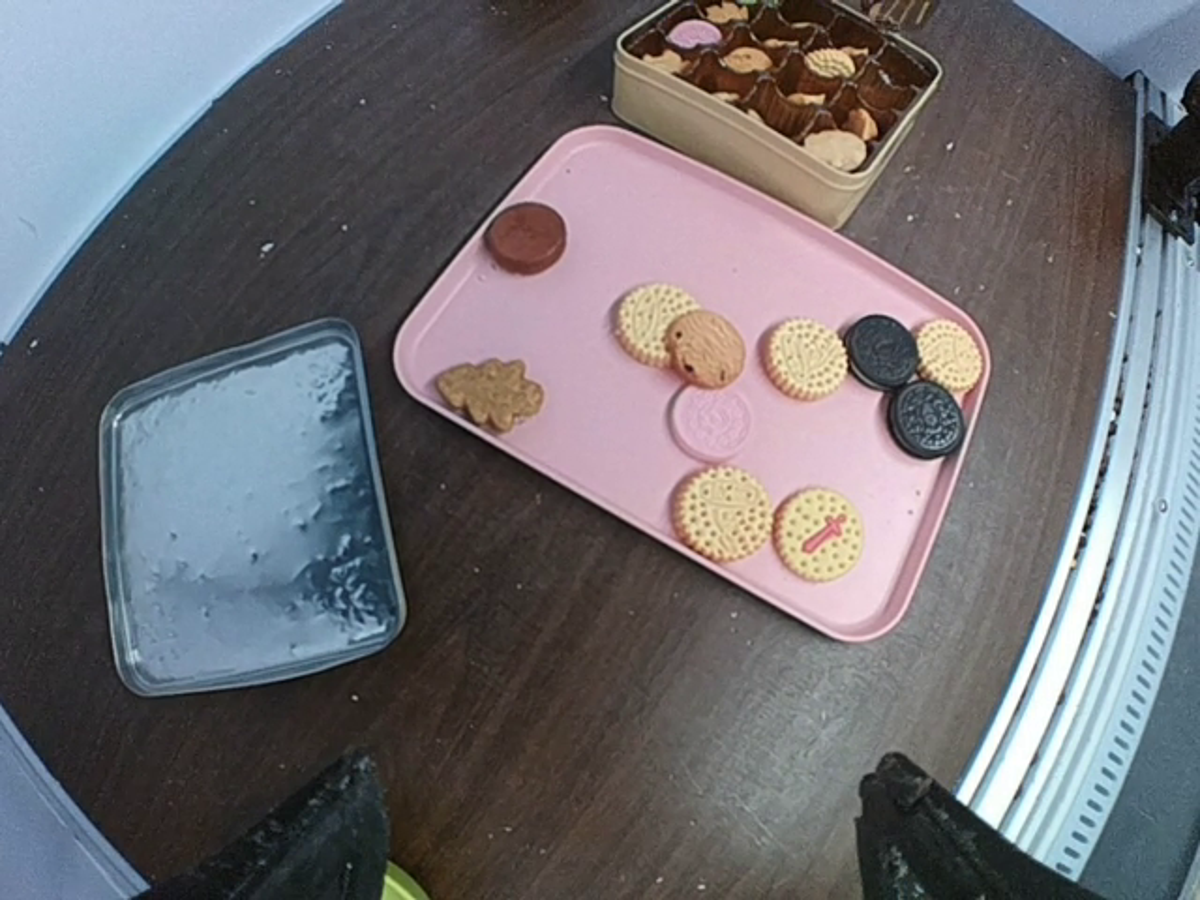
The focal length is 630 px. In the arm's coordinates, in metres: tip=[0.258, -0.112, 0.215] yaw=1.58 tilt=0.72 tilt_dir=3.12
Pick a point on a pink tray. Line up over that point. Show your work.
Pink tray: pixel (651, 214)
Where the gripper would land: (609, 702)
Offset right in the picture ≈ 0.024 m
Offset up in the picture ≈ 0.277 m
Picture right, in the arm's axes = (cos(yaw), sin(yaw)) = (cos(1.58), sin(1.58)) = (-0.009, 1.000)
Picture up, in the arm's axes = (-sin(yaw), cos(yaw)) = (-1.000, -0.009)
Move = offset right · picture right + offset up · picture up = 0.024 · (-0.009, 1.000) + 0.277 · (-1.000, -0.009) = (-0.277, 0.022) m
Target = tip + move = (0.258, -0.112) + (-0.277, 0.022) = (-0.019, -0.090) m
Length of the move = √((-0.277)² + 0.022²) = 0.278 m
Lined up to begin with (within 0.02 m)? 0.278 ≥ 0.02, so no
